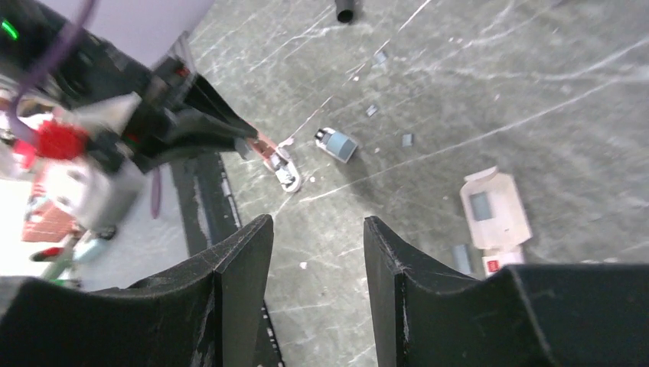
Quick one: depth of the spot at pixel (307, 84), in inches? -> 19.1 inches from the camera.
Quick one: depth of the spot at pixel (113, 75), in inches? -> 9.1 inches from the camera.
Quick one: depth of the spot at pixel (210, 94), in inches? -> 12.1 inches from the camera.
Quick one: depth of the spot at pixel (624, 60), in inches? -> 10.4 inches from the camera.
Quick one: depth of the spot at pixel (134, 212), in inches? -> 27.3 inches from the camera.
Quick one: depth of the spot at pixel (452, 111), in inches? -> 13.4 inches from the camera.
